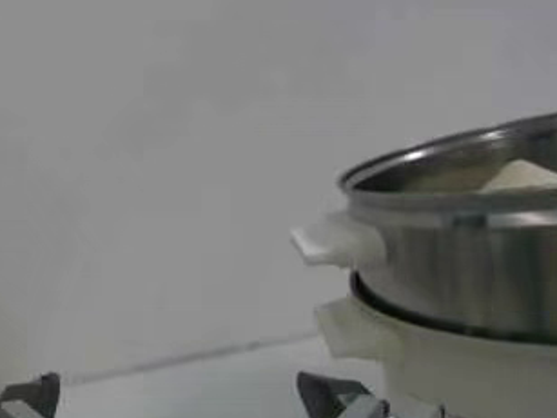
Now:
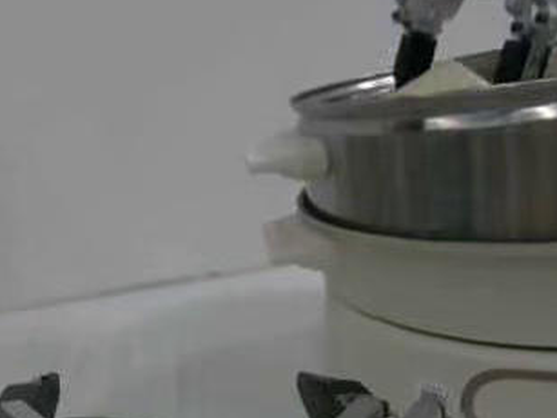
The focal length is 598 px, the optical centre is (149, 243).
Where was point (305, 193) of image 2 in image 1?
[358, 276]
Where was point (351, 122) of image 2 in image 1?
[407, 214]
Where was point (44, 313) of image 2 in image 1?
[81, 390]
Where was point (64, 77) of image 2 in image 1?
[94, 153]
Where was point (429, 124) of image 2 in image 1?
[492, 220]
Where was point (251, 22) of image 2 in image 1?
[278, 92]
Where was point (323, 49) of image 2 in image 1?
[353, 115]
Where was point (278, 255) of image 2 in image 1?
[337, 346]
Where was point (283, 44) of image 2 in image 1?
[312, 111]
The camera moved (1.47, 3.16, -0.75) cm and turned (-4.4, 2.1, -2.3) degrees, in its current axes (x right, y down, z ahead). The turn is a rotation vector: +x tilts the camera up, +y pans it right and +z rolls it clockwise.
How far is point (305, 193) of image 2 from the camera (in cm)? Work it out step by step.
Match in image 1: (358, 276)
Lens distortion: small
Corrected for the turn = (358, 276) rotated by (4.4, -2.1, 2.3) degrees = (333, 238)
Parallax in y = 238 - 193 = 45 px
Pixels from centre = 238 - 243 = -5 px
Depth = (focal length * move down - pixels from centre * move ahead) / parallax = (598 * 3.16 - (-5) * (-0.75)) / 45 = (1889.68 - 3.75) / 45 = 1885.93 / 45 = 41.9 cm
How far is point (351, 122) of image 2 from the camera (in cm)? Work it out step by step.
Match in image 1: (407, 214)
Lens distortion: small
Corrected for the turn = (407, 214) rotated by (4.4, -2.1, 2.3) degrees = (385, 178)
Parallax in y = 178 - 122 = 56 px
Pixels from centre = 178 - 243 = -65 px
Depth = (focal length * move down - pixels from centre * move ahead) / parallax = (598 * 3.16 - (-65) * (-0.75)) / 56 = (1889.68 - 48.75) / 56 = 1840.93 / 56 = 32.9 cm
